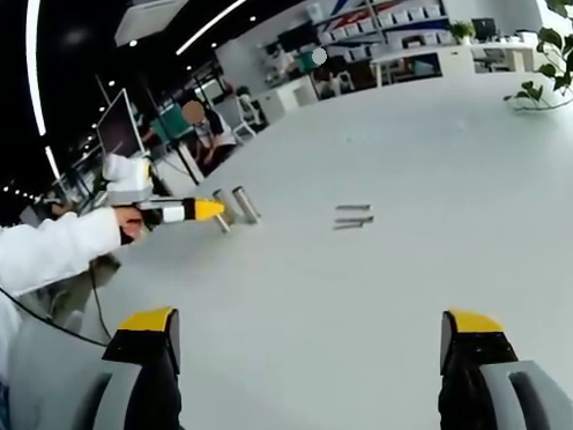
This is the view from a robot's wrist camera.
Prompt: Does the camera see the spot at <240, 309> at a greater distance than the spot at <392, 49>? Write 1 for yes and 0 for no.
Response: 0

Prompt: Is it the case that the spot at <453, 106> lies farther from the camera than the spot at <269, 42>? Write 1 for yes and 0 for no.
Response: 0

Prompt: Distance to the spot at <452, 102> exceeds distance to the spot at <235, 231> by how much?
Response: 7.8 cm more distance.

